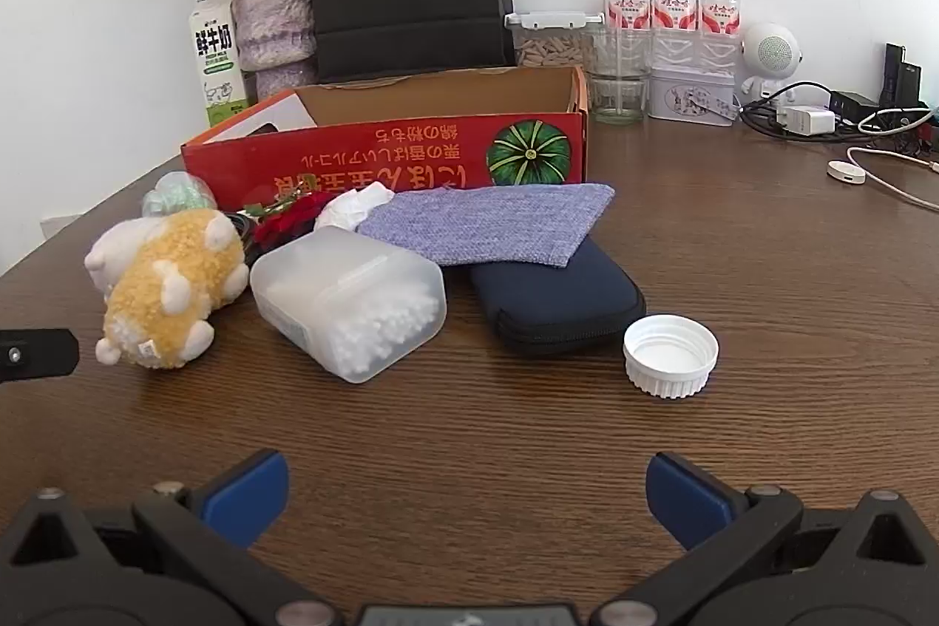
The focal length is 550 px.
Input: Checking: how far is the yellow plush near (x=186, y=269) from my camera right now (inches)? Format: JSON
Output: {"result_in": 10.3}
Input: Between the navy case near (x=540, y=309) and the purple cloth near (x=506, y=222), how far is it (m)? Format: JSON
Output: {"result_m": 0.076}
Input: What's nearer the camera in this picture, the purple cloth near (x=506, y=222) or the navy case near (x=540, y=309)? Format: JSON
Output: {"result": "navy case"}
